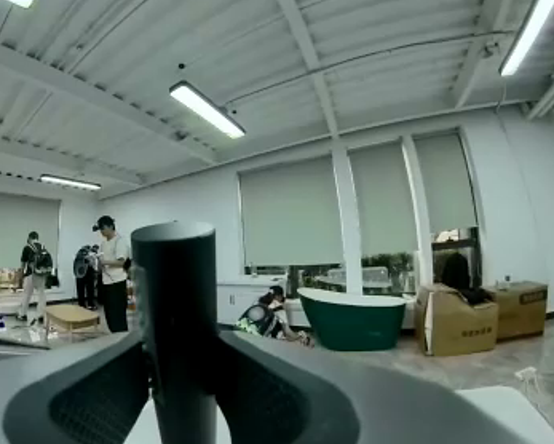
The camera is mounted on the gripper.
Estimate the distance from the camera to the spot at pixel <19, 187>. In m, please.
2.91m

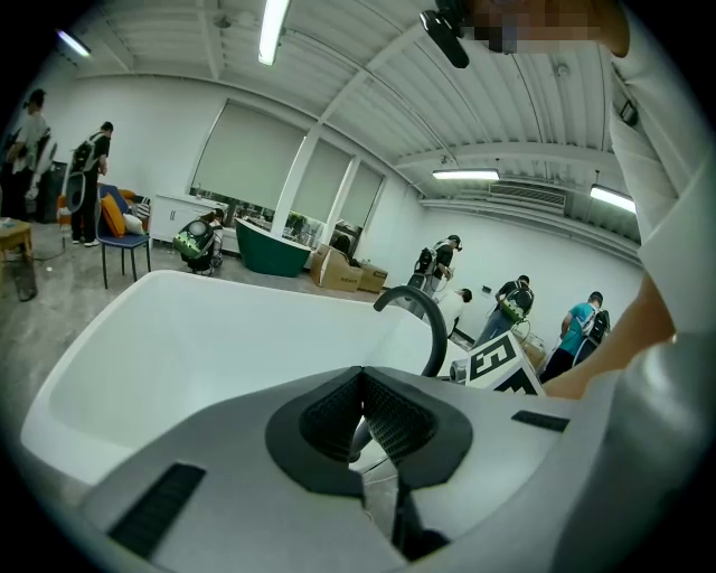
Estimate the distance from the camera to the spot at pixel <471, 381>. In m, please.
0.14m

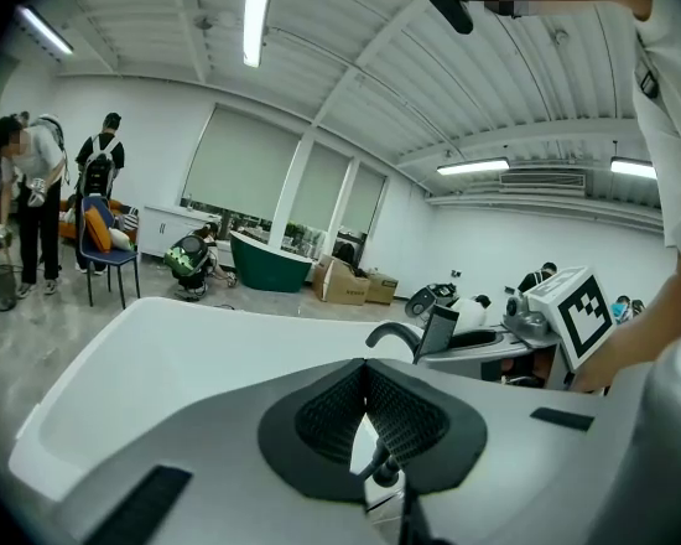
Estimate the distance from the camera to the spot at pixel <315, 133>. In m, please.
2.76m

